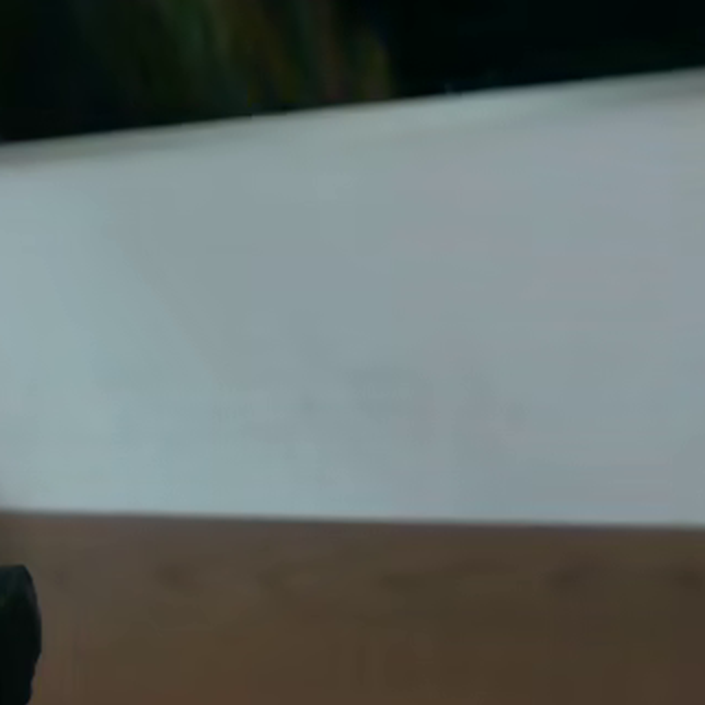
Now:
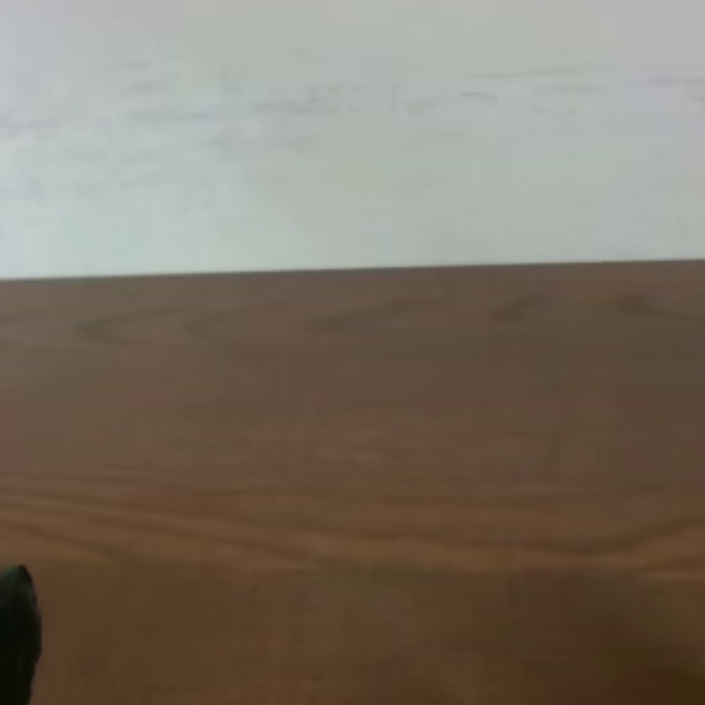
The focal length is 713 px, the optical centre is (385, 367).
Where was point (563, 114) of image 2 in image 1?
[612, 395]
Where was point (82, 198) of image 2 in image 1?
[175, 445]
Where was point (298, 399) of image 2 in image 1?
[364, 664]
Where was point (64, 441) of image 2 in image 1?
[143, 695]
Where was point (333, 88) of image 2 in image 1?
[406, 366]
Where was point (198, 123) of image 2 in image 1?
[285, 389]
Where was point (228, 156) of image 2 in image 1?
[309, 417]
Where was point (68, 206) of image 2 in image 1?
[163, 452]
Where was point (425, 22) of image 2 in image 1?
[488, 317]
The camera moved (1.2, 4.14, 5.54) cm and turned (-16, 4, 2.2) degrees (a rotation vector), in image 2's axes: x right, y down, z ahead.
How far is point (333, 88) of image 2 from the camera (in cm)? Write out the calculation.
In image 1: (406, 366)
Lens distortion: small
Corrected for the turn = (406, 366) rotated by (16, -4, -2.2) degrees = (352, 162)
Disparity in y = 162 - 88 = 74 px
Pixels from centre = 162 - 367 = -205 px
Depth = (focal length * move down - pixels from centre * move ahead) / disparity = (713 * 4.14 - (-205) * 5.54) / 74 = (2951.82 - (-1135.7)) / 74 = 4087.52 / 74 = 55.2 cm
